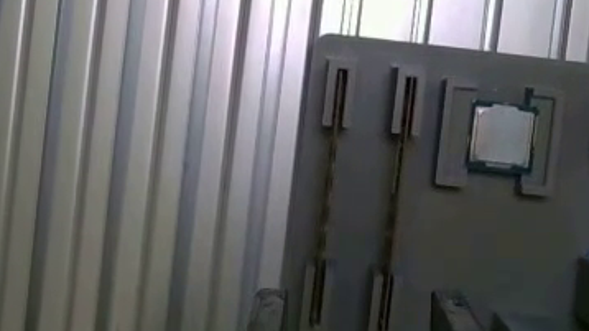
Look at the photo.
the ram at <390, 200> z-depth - 14.1 inches
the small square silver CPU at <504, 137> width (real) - 1.3 inches
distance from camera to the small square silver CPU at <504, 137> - 13.6 inches
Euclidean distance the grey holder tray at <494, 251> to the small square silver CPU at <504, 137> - 2.5 inches
